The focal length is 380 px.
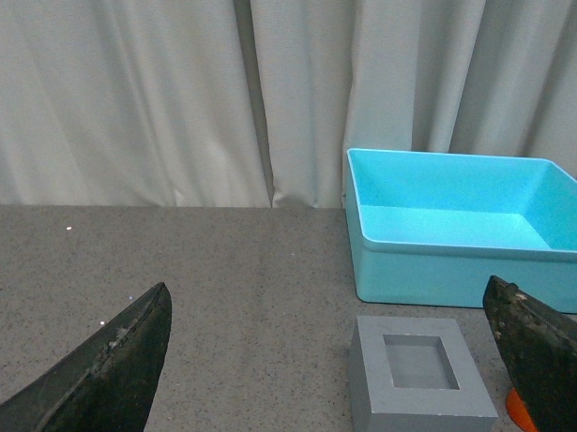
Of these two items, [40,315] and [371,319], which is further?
[40,315]

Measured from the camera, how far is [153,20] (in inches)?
18.76

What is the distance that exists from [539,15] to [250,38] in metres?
0.38

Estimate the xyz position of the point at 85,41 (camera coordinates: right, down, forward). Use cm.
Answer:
(-26.5, -22.8, 48.8)

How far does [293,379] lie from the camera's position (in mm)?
366

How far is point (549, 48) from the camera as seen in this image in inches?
21.14

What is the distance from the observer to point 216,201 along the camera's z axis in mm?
633

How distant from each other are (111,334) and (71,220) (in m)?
0.60

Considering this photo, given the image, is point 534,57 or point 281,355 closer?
point 281,355

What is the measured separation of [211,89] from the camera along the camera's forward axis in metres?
0.53

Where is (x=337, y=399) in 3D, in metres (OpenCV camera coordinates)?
(0.046, 0.175, 0.351)

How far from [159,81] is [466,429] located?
0.52m

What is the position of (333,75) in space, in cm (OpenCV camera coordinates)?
(6.4, -20.0, 53.6)

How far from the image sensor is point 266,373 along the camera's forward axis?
37.1 centimetres

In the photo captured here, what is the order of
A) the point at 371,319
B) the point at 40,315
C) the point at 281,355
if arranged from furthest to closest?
the point at 40,315
the point at 281,355
the point at 371,319

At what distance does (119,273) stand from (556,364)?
0.50m

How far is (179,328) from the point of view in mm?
416

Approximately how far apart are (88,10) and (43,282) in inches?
13.73

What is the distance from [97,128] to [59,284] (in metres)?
0.23

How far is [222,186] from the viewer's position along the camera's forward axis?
0.62m

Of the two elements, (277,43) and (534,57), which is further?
(534,57)

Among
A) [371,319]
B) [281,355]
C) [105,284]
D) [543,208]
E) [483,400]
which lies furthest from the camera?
[543,208]

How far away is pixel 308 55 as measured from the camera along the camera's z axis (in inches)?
19.96
